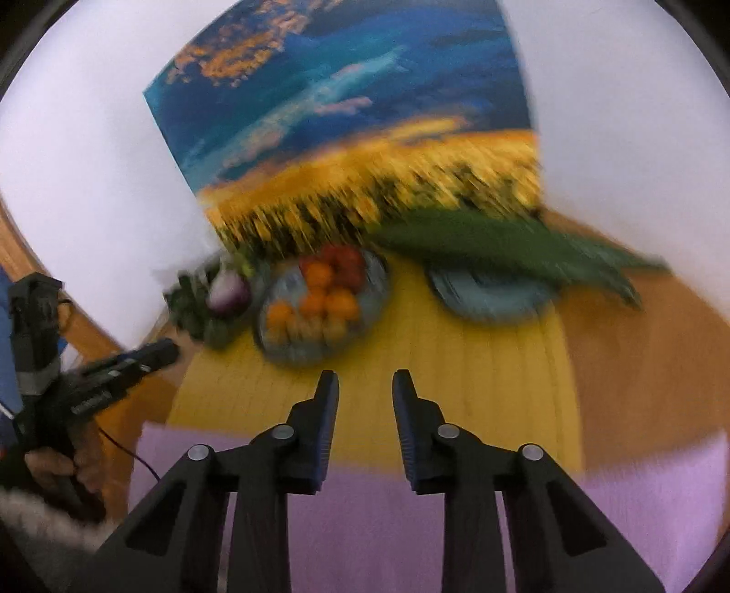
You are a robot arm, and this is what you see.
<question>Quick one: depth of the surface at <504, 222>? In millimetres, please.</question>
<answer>Close to 233 millimetres.</answer>
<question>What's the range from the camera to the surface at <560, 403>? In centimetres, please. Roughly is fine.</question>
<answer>The depth is 16 centimetres.</answer>
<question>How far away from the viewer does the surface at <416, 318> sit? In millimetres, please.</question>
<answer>I'd say 266 millimetres.</answer>
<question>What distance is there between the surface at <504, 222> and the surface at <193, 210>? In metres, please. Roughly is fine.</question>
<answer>0.52 metres or so.</answer>
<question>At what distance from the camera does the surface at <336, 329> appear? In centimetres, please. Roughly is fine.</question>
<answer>Roughly 26 centimetres.</answer>
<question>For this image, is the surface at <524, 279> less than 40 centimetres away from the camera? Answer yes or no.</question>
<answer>yes</answer>
